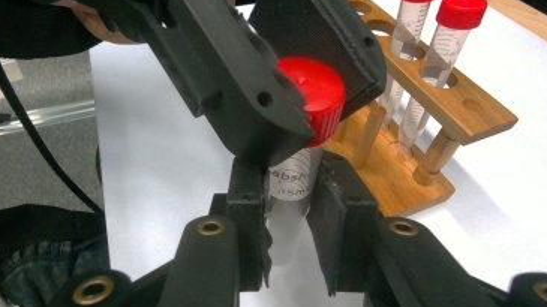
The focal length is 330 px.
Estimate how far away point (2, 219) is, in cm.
27.9
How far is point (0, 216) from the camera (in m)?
0.279
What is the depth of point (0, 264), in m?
0.266
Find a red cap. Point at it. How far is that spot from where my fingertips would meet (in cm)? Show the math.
Where the fingertips would meet: pixel (281, 178), depth ~ 11.2 cm
Red cap: pixel (462, 8), depth ~ 16.0 cm
Forward = object depth - fingertip depth = 16.0 - 11.2 = 4.8 cm
Right of the fingertips ~ 9.3 cm
Down from the fingertips ~ -8.1 cm
Total distance = sqrt(forward**2 + right**2 + down**2) = sqrt(4.8**2 + 9.3**2 + (-8.1)**2) = 13.2 cm
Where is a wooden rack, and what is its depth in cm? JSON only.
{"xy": [409, 186], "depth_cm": 23.3}
